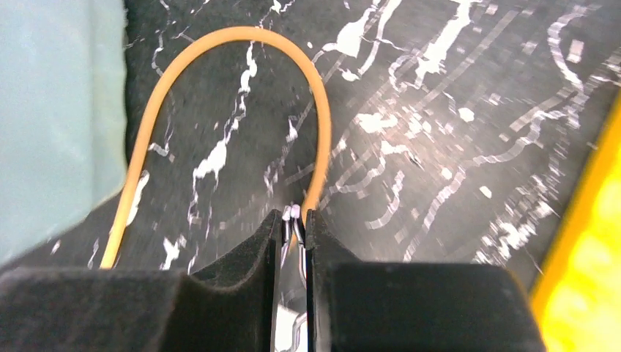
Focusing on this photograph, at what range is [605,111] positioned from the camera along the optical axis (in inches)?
7.01

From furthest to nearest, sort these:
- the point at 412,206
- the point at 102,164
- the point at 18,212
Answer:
the point at 412,206 > the point at 102,164 > the point at 18,212

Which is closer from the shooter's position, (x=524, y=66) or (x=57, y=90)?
(x=57, y=90)

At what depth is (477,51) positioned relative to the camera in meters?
0.18

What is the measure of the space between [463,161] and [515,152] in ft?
0.10

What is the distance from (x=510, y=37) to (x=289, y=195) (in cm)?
15.4

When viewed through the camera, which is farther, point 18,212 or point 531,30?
point 531,30

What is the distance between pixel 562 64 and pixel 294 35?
0.15 meters

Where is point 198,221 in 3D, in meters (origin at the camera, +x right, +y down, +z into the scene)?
(-0.074, 0.028, 0.209)

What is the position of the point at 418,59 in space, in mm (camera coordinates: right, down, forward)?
(61, -68, 179)

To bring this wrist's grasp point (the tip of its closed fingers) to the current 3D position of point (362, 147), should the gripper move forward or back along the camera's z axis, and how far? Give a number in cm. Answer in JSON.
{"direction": "forward", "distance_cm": 4.2}

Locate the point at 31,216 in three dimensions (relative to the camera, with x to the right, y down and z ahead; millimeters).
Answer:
(-113, 15, 127)

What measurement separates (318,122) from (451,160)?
0.08 meters

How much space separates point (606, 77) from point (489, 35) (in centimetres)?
6.9

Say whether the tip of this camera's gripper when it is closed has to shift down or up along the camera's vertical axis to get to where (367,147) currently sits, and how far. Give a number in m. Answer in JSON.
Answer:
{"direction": "up", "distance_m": 0.037}

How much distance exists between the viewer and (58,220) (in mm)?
143

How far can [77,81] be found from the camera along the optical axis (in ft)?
0.47

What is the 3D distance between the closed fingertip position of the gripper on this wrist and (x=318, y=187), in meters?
0.05

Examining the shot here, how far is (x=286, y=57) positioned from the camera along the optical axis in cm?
18.3

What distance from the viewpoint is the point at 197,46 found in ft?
0.61

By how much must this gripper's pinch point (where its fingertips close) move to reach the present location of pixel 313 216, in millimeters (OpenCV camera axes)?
(9, -2, -17)

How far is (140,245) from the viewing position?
21.6 centimetres

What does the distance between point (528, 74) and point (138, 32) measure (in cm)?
22.6

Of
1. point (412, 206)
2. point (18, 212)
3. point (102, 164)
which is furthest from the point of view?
point (412, 206)

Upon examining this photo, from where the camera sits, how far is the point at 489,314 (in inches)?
1.22

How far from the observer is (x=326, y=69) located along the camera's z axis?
184mm

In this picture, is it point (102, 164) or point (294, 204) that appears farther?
point (294, 204)
